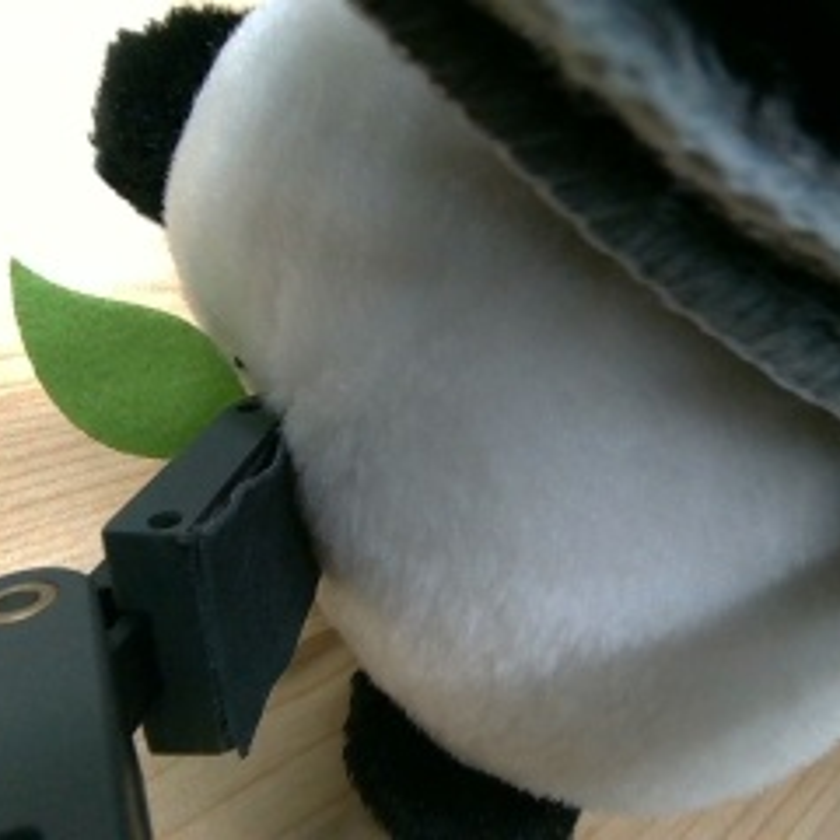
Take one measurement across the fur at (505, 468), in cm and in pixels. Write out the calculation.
Actual size ~ 10.4 cm
Endpoints: (169, 190), (835, 741)
Size in the image = sqrt((835 - 169)**2 + (741 - 190)**2) = 864 px
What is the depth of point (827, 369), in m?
0.07
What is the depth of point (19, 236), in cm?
16.5
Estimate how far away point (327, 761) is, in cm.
12.5
